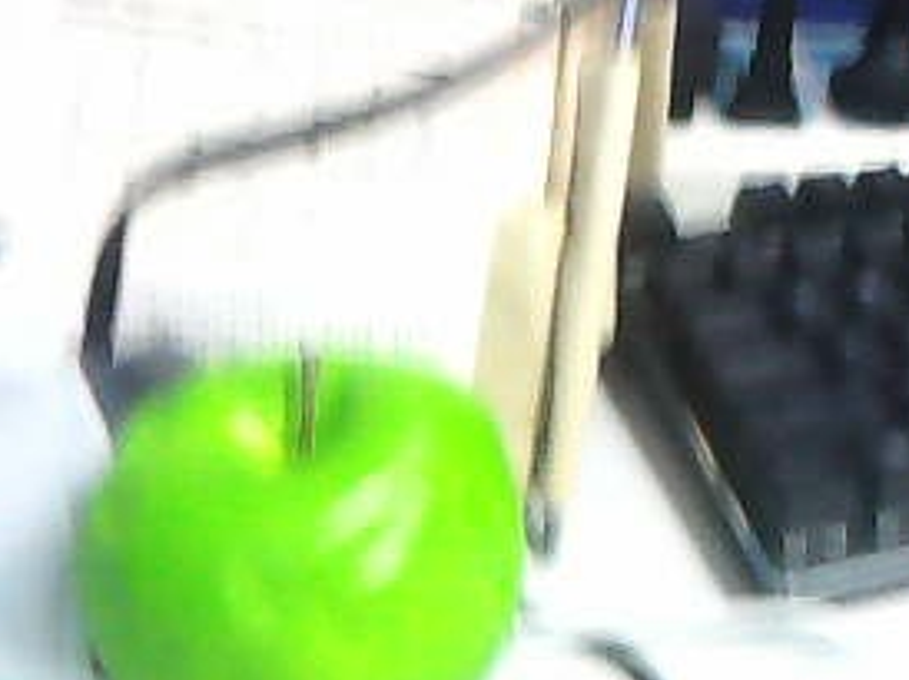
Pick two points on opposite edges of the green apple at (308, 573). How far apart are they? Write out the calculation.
True size ≈ 7.6 cm
Endpoints: (77, 573), (519, 573)
Size in pixels = 519 - 77 = 442 px
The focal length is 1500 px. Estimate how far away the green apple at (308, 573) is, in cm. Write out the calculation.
Distance = focal length * true size / size in pixels = 1500 * 7.6 / 442 = 25.8 cm
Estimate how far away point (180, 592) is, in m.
0.250
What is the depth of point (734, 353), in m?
0.374
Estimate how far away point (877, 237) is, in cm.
41.4
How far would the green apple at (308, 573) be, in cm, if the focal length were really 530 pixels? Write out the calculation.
Distance = focal length * true size / size in pixels = 530 * 7.6 / 442 = 9.1 cm
